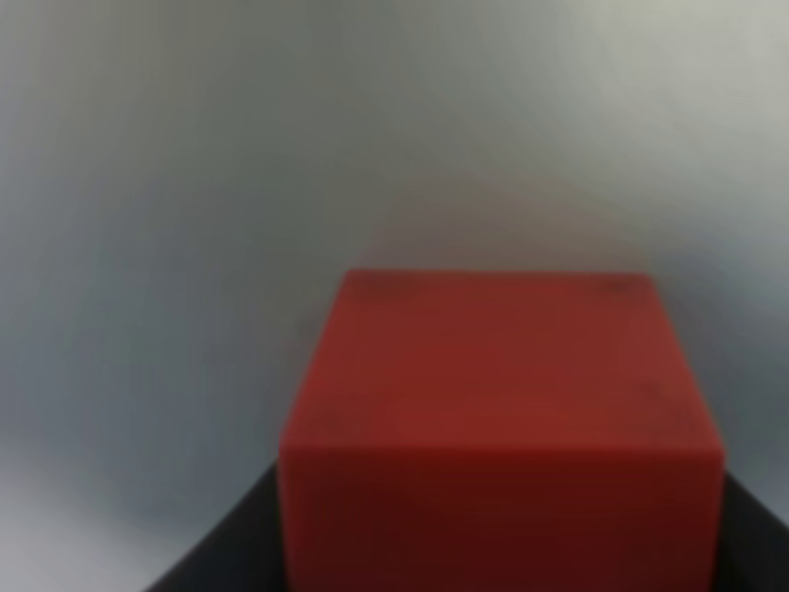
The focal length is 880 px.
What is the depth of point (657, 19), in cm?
10.9
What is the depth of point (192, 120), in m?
0.112
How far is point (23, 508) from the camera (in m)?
0.132
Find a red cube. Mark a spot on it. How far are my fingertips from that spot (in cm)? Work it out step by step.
Where the fingertips would meet: pixel (497, 467), depth ≈ 12.4 cm
Red cube: pixel (500, 438), depth ≈ 8.6 cm
Ahead = object depth − fingertip depth = 8.6 − 12.4 = -3.8 cm
Right of the fingertips ≈ -0.1 cm
Down from the fingertips ≈ -1.2 cm
Straight-line distance = √(ahead² + right² + down²) = √((-3.8)² + (-0.1)² + (-1.2)²) = 4.0 cm
